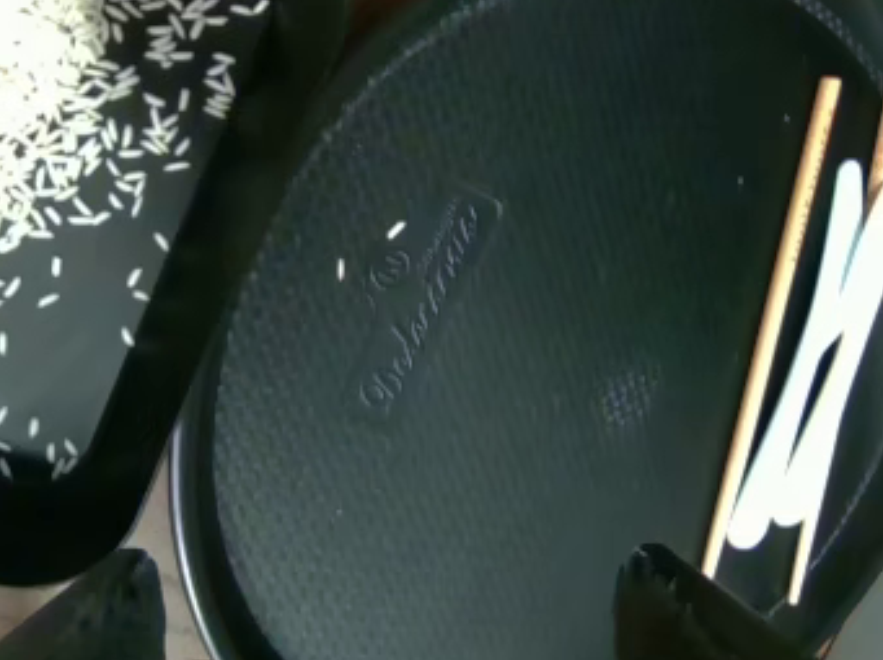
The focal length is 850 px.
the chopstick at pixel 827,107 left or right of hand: right
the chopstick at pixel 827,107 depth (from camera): 328 mm
